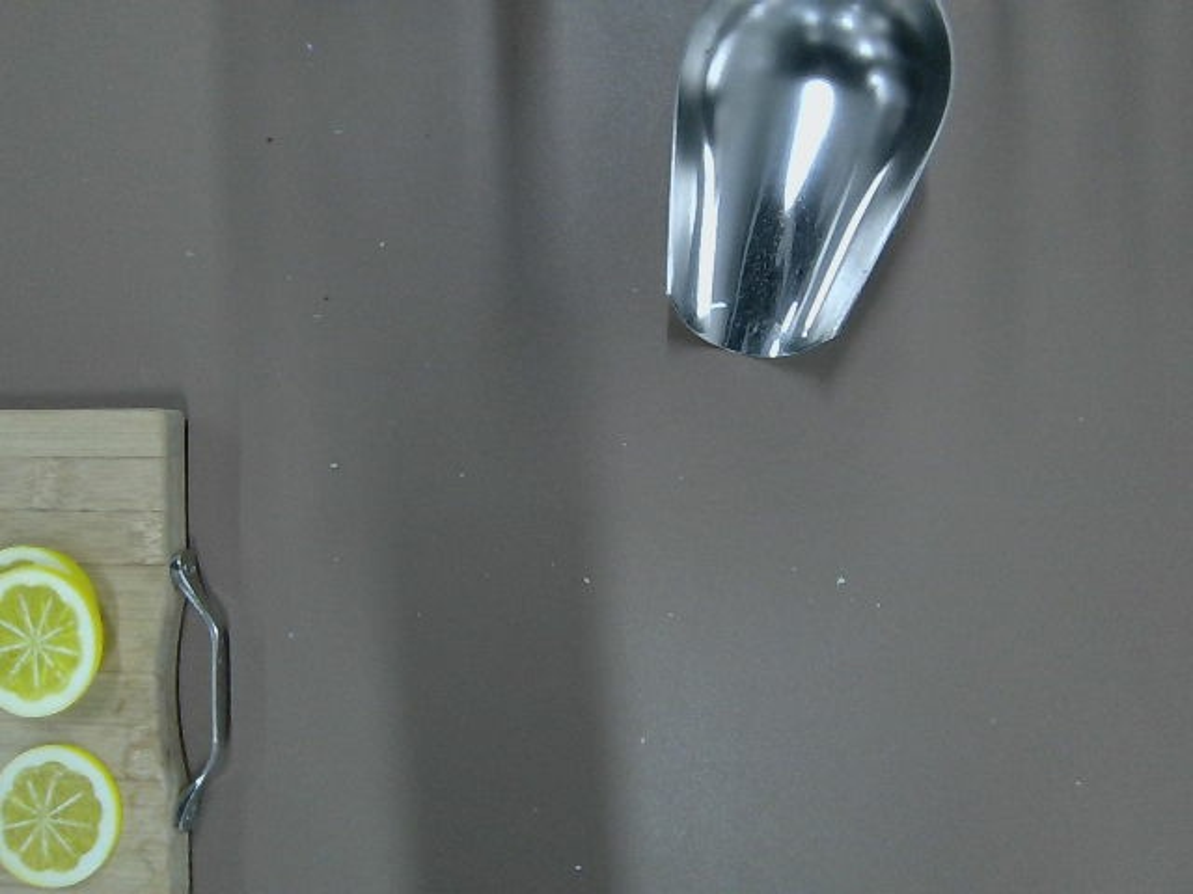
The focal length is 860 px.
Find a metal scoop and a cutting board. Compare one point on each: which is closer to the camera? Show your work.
Metal scoop: pixel (809, 110), depth ~ 32.5 cm
Cutting board: pixel (94, 479), depth ~ 36.2 cm
Compare the depths: 32.5 < 36.2
Answer: metal scoop
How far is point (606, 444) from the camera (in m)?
0.360
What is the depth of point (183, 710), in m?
0.376
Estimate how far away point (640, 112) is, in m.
0.359
